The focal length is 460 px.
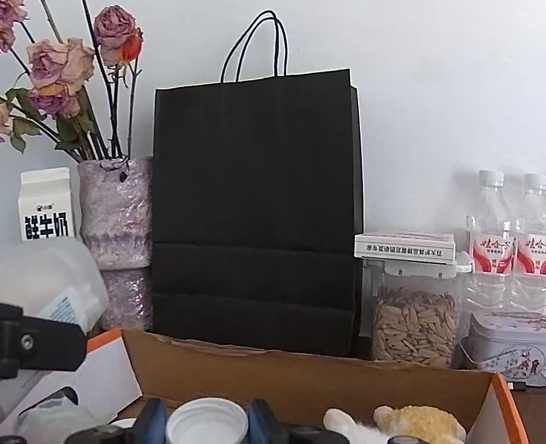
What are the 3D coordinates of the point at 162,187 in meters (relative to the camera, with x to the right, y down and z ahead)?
(-0.136, -0.045, 0.557)

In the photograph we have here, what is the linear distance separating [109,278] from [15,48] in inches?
20.31

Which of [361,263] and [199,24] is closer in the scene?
[361,263]

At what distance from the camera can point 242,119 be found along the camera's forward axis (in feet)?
1.73

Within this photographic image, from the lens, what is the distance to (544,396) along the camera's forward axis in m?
0.39

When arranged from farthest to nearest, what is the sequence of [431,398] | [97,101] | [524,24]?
[97,101]
[524,24]
[431,398]

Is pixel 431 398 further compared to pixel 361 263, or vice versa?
pixel 361 263

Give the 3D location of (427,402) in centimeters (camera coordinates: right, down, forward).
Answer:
(12.0, 12.9, 31.0)

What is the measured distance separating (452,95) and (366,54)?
0.12 meters

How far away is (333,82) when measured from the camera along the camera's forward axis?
1.571 feet

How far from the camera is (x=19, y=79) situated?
2.402 feet

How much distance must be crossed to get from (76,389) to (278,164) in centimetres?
31.9

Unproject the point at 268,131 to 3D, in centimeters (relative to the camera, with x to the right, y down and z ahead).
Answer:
(-0.4, -10.4, 51.7)

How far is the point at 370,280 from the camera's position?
0.50 meters

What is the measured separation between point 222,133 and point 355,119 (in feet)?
0.52

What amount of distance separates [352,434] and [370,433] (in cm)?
1.1

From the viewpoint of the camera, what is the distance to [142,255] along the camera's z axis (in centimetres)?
57.5

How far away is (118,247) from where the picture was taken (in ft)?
1.86

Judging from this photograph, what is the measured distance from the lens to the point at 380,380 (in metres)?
0.32

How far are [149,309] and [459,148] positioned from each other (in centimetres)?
47.2

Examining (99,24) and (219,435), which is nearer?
(219,435)

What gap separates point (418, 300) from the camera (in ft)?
1.55

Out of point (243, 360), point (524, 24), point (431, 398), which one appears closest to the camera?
point (431, 398)
